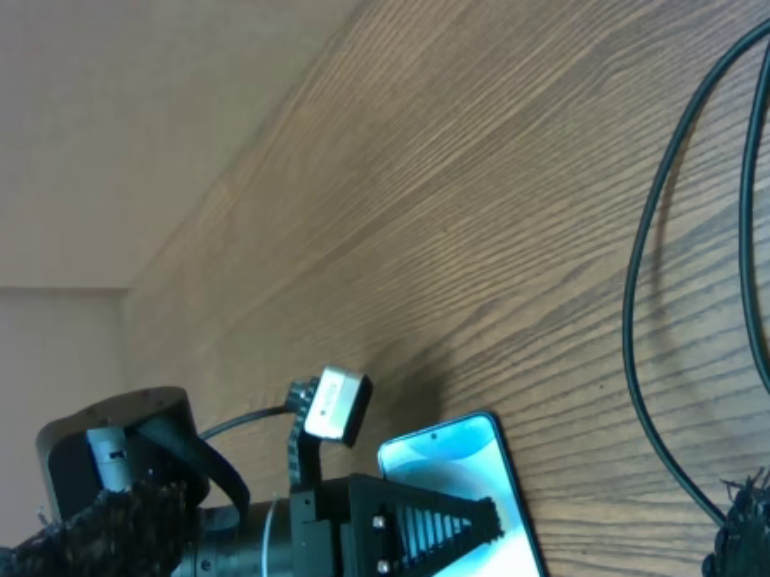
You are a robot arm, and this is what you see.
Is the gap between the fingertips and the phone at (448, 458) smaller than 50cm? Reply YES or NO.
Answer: YES
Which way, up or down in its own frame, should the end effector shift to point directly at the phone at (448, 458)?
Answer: down
